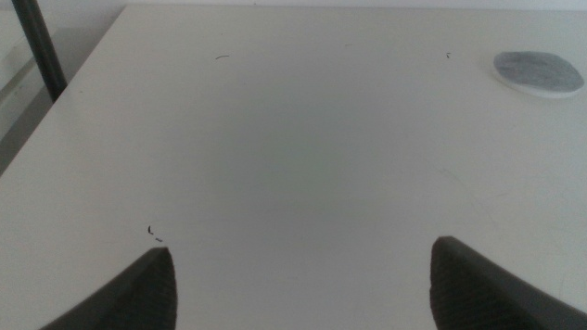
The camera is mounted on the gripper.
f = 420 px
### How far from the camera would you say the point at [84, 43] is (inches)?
23.8

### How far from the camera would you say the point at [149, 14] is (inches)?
21.8

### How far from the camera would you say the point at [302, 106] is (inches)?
15.5

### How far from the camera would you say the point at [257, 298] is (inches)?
9.5

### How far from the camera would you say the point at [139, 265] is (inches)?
4.0

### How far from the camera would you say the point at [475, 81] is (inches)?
17.1

